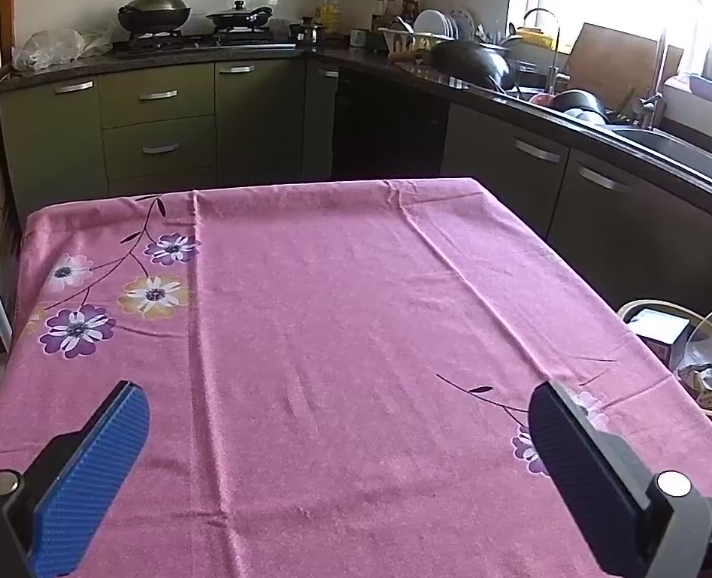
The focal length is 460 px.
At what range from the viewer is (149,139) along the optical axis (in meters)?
1.57

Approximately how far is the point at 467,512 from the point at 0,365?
1442 millimetres

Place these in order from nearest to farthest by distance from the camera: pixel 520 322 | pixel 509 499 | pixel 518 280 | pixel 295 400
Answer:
1. pixel 509 499
2. pixel 295 400
3. pixel 520 322
4. pixel 518 280

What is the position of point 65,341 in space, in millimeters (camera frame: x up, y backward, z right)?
(-49, -337, -247)

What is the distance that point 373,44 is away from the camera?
6.092 feet

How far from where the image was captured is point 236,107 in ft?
5.57

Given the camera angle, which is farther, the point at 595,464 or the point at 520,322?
the point at 520,322

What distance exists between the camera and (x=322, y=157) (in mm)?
1817

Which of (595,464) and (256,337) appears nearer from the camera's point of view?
(595,464)

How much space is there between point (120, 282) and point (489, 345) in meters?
0.35

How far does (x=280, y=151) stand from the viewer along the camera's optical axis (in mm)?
1906

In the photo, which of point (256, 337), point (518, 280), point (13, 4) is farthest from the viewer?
point (13, 4)

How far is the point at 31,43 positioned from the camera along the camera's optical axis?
4.376 ft

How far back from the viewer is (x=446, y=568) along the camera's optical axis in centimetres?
22.5

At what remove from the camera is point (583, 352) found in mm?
392

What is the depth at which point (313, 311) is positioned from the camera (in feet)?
1.36

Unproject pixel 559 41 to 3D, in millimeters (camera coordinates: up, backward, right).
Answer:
(853, -1344, 729)

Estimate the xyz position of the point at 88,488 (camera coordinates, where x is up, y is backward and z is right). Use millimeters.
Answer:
(-41, -75, -53)

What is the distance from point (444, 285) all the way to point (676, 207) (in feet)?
1.92

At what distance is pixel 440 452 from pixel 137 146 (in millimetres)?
1675

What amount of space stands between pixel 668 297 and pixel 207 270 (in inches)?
32.98

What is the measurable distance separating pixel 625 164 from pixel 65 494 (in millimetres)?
971

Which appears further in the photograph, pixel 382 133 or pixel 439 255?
pixel 382 133
